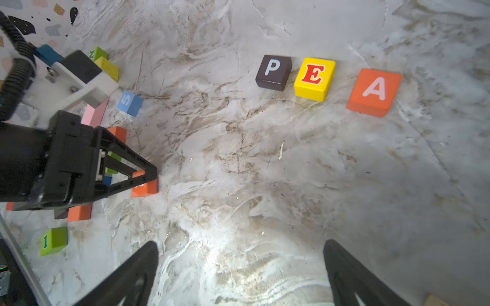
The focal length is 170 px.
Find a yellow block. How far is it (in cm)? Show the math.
Position in the image: (317, 70)
Endpoints: (298, 73), (330, 83)
Span in the image = sqrt((330 - 298)^2 + (83 - 73)^2) = 34 px
True span ≈ 3.0 cm
Depth = focal length * true span / span in the image = 170 * 3.0 / 34 = 15.0 cm
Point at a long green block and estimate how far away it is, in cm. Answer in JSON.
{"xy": [55, 238], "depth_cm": 26.0}
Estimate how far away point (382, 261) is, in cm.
12.9
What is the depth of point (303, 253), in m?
0.149
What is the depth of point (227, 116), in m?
0.207
